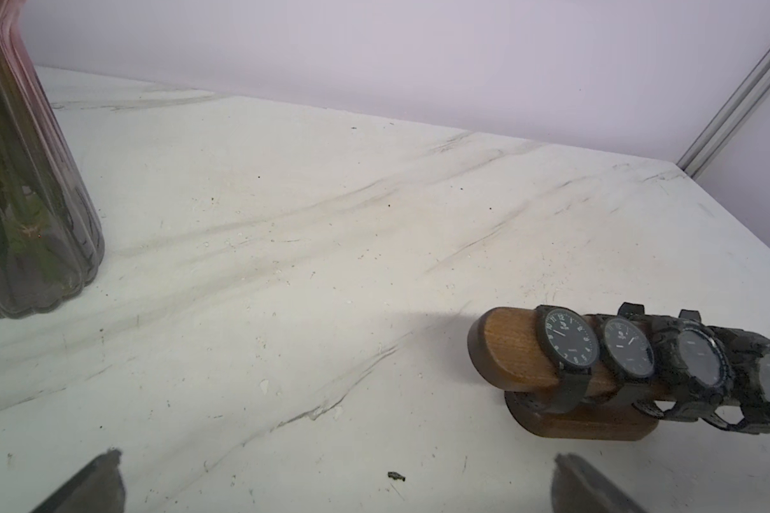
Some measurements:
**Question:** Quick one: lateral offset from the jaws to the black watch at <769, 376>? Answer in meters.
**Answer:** To line the gripper up with the black watch at <769, 376>, it needs to move 0.297 m to the right.

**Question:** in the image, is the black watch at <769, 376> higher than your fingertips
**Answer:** Yes.

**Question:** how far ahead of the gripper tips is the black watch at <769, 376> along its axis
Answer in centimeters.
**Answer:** Moving straight along its axis, the tool tip reaches the level of the black watch at <769, 376> after 16.2 cm.

